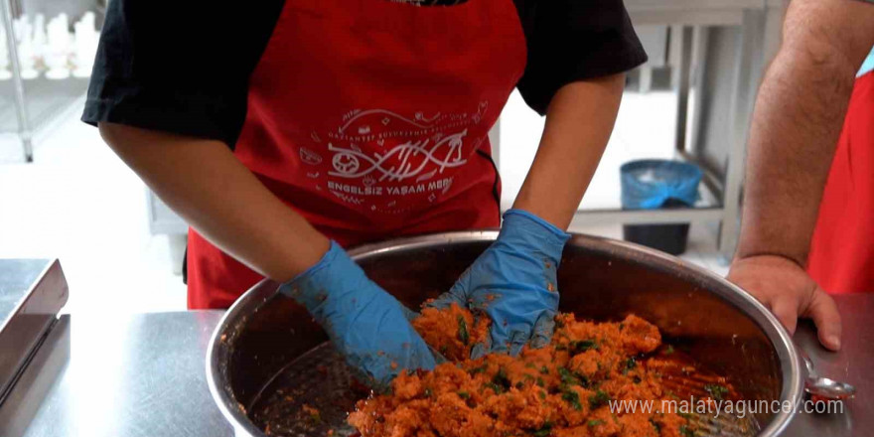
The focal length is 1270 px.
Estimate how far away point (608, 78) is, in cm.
170.1
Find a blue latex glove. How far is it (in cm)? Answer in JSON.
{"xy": [361, 319], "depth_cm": 144.5}
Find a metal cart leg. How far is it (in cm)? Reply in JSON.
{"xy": [741, 125], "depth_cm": 324.3}
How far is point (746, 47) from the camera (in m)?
3.160
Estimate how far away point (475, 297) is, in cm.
155.9
